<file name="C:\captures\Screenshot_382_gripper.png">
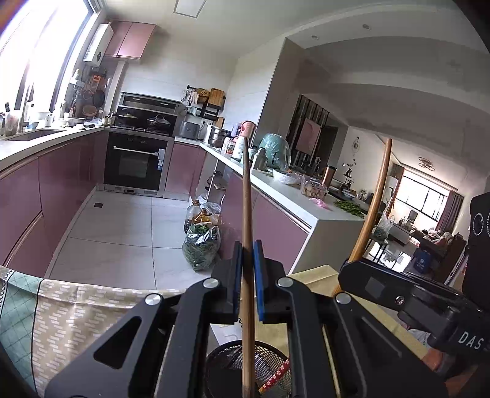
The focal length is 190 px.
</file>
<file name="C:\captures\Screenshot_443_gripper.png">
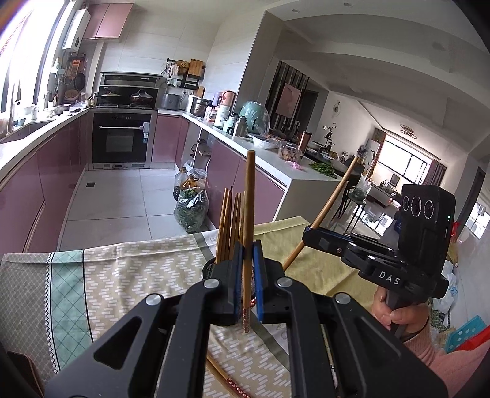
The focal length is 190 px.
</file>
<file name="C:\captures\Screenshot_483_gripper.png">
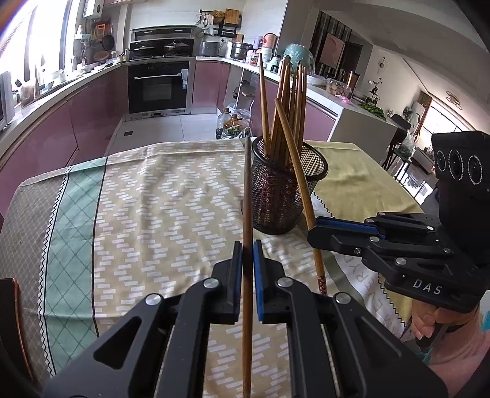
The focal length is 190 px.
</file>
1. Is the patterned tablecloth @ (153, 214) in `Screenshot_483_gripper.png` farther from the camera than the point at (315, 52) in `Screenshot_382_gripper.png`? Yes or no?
no
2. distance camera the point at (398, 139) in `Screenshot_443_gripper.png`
16.2 ft
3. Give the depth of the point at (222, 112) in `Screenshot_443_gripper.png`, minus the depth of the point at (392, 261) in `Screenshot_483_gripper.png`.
5.3 ft
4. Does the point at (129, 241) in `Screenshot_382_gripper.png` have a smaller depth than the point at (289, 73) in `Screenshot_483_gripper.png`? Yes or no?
no
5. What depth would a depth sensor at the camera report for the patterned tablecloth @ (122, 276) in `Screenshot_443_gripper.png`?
0.9 ft
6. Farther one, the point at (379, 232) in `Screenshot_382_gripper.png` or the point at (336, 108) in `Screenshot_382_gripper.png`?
the point at (336, 108) in `Screenshot_382_gripper.png`
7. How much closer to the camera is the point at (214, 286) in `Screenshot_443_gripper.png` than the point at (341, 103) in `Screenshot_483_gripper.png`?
2.0 ft
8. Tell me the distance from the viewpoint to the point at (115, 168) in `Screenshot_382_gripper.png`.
6.2 ft
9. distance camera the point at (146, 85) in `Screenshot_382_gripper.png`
6.7 ft
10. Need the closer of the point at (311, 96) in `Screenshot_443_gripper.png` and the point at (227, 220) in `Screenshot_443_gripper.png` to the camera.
the point at (227, 220) in `Screenshot_443_gripper.png`
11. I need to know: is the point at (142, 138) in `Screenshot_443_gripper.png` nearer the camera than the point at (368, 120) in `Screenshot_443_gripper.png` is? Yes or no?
yes
